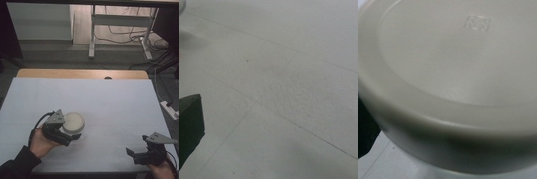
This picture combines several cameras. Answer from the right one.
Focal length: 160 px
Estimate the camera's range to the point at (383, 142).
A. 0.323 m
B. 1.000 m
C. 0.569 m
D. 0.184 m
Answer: D
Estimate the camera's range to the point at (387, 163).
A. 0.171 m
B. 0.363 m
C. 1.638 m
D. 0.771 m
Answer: A
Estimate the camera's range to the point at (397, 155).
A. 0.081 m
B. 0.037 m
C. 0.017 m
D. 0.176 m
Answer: D
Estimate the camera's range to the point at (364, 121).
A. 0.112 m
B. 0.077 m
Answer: B
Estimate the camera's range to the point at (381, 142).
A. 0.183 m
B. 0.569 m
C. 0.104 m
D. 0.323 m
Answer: A
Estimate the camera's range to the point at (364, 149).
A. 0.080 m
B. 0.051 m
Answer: A
